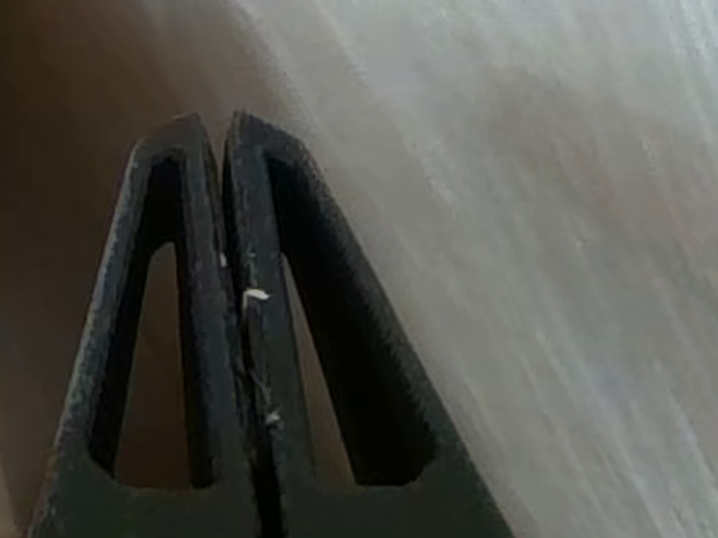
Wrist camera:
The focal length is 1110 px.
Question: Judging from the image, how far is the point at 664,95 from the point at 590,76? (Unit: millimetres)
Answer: 9 millimeters.

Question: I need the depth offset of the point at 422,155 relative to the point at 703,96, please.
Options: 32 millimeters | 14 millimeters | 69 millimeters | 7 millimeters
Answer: 32 millimeters

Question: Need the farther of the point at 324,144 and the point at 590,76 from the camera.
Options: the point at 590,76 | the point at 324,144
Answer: the point at 324,144

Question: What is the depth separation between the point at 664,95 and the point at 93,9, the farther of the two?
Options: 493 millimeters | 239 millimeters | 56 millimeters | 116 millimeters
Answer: 56 millimeters

